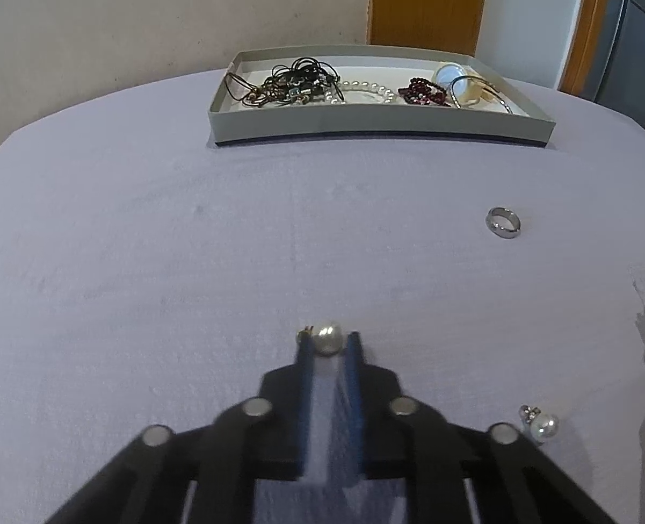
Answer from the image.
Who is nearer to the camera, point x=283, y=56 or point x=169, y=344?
Point x=169, y=344.

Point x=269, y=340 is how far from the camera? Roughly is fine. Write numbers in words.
Fourteen centimetres.

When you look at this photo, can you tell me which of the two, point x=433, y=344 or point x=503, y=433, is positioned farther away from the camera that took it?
Point x=433, y=344.

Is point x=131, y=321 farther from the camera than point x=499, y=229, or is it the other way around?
Point x=499, y=229.

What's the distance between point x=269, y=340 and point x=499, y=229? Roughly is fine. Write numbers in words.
Fifteen centimetres.

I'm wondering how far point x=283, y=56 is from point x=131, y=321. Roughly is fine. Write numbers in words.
Thirty-four centimetres.

